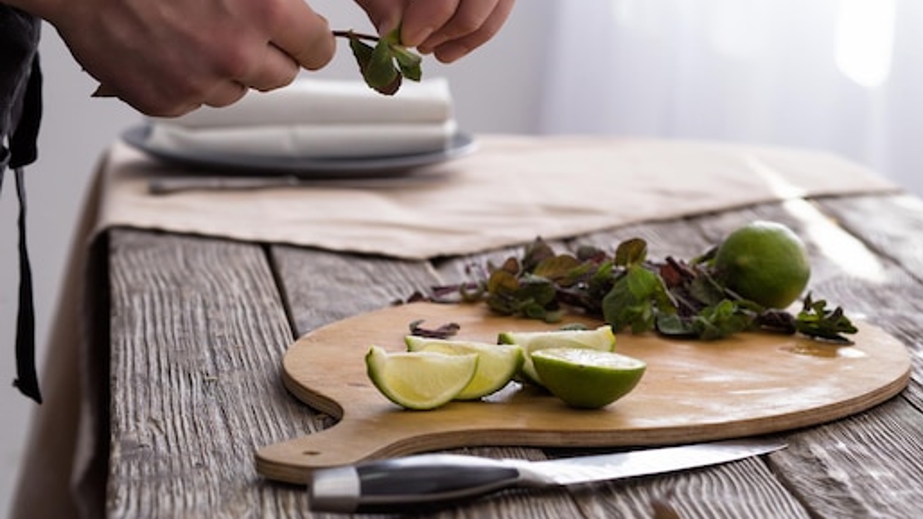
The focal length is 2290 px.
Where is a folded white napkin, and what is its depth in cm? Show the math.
Location: (315, 124)
Edges: (149, 131), (451, 114)
Span in the image = sqrt((451 - 149)**2 + (131 - 114)**2) = 302 px
True span ~ 22.4 cm
Distance = focal length * true span / span in the image = 2290 * 22.4 / 302 = 169.9 cm
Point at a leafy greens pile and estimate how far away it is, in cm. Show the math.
Location: (636, 293)
Edges: (435, 290), (855, 329)
Span in the image = sqrt((855 - 435)**2 + (329 - 290)**2) = 422 px
True span ~ 23.2 cm
Distance = focal length * true span / span in the image = 2290 * 23.2 / 422 = 125.9 cm
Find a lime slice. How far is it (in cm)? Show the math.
Location: (485, 367)
Edges: (406, 338), (514, 374)
Span in the image = sqrt((514 - 406)**2 + (374 - 338)**2) = 114 px
True span ~ 5.5 cm
Distance = focal length * true span / span in the image = 2290 * 5.5 / 114 = 110.5 cm
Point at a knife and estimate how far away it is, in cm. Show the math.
Location: (500, 476)
Edges: (309, 494), (783, 444)
Span in the image = sqrt((783 - 309)**2 + (494 - 444)**2) = 477 px
True span ~ 20.6 cm
Distance = focal length * true span / span in the image = 2290 * 20.6 / 477 = 98.9 cm
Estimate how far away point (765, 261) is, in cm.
126.4
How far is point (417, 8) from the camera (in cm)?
118.4
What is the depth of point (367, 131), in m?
1.71
